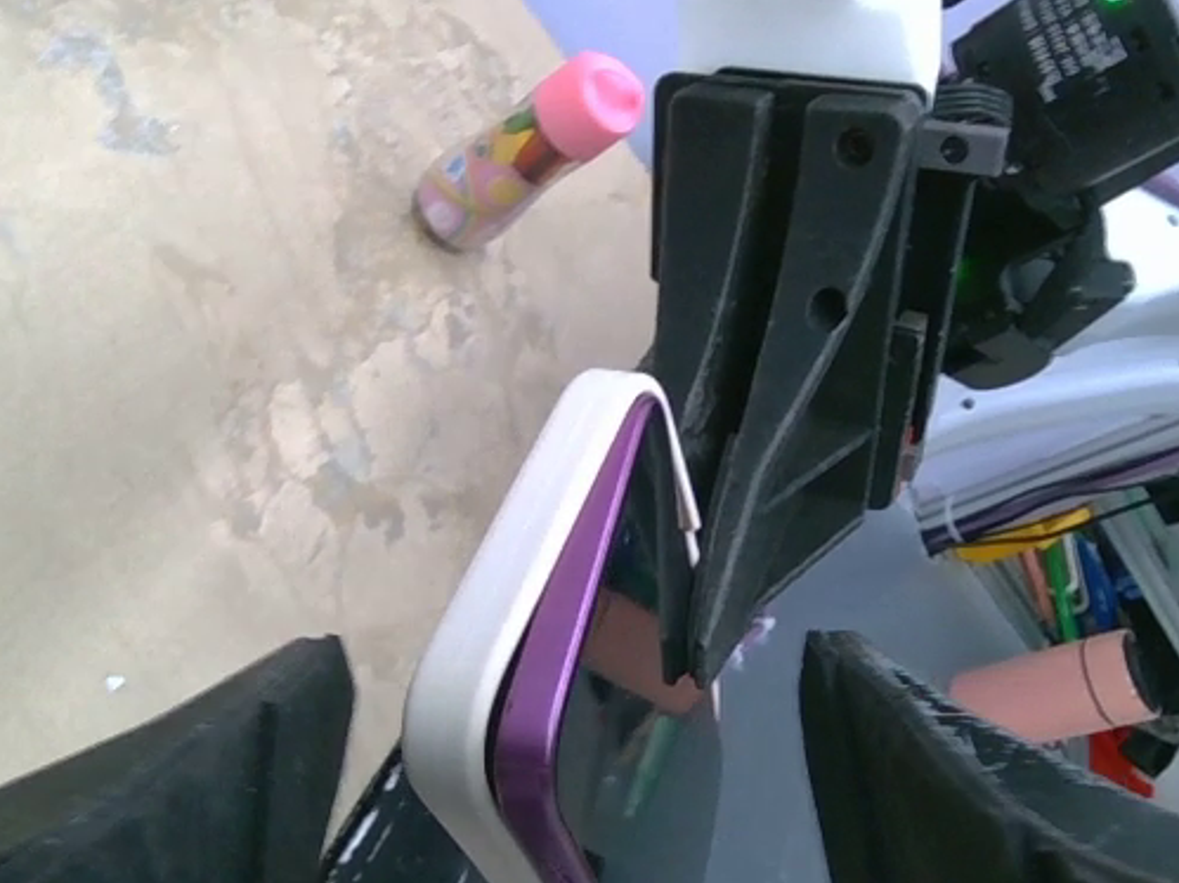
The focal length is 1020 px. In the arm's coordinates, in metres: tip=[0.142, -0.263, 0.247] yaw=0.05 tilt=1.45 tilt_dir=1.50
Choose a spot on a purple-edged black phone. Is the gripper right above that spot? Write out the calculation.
Purple-edged black phone: pixel (606, 742)
Where the gripper would land: (578, 653)
Gap right in the picture ~ 0.011 m
Gap up in the picture ~ -0.010 m
Picture right, in the arm's axes = (cos(yaw), sin(yaw)) = (cos(0.05), sin(0.05)) = (0.999, 0.050)
Picture up, in the arm's axes = (-sin(yaw), cos(yaw)) = (-0.050, 0.999)
Move = gap right * picture right + gap up * picture up = 0.011 * (0.999, 0.050) + (-0.010) * (-0.050, 0.999) = (0.011, -0.009) m
Target = tip + move = (0.142, -0.263) + (0.011, -0.009) = (0.153, -0.272) m
Length of the move = sqrt(0.011**2 + (-0.009)**2) = 0.014 m
Lined up (within 0.02 m)? 0.014 < 0.02, so yes
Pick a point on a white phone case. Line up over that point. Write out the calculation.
White phone case: pixel (466, 659)
Where the gripper would land: (578, 653)
Gap right in the picture ~ -0.022 m
Gap up in the picture ~ -0.009 m
Picture right, in the arm's axes = (cos(yaw), sin(yaw)) = (cos(0.05), sin(0.05)) = (0.999, 0.050)
Picture up, in the arm's axes = (-sin(yaw), cos(yaw)) = (-0.050, 0.999)
Move = gap right * picture right + gap up * picture up = -0.022 * (0.999, 0.050) + (-0.009) * (-0.050, 0.999) = (-0.022, -0.010) m
Target = tip + move = (0.142, -0.263) + (-0.022, -0.010) = (0.120, -0.273) m
Length of the move = sqrt((-0.022)**2 + (-0.010)**2) = 0.024 m
Lined up before the move (within 0.02 m)? 0.024 >= 0.02, so no
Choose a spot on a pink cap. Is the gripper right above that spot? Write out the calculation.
Pink cap: pixel (591, 93)
Where the gripper would land: (578, 653)
Gap right in the picture ~ 0.103 m
Gap up in the picture ~ 0.336 m
Picture right, in the arm's axes = (cos(yaw), sin(yaw)) = (cos(0.05), sin(0.05)) = (0.999, 0.050)
Picture up, in the arm's axes = (-sin(yaw), cos(yaw)) = (-0.050, 0.999)
Move = gap right * picture right + gap up * picture up = 0.103 * (0.999, 0.050) + 0.336 * (-0.050, 0.999) = (0.086, 0.341) m
Target = tip + move = (0.142, -0.263) + (0.086, 0.341) = (0.228, 0.078) m
Length of the move = sqrt(0.086**2 + 0.341**2) = 0.352 m
Lined up (within 0.02 m)? 0.352 >= 0.02, so no
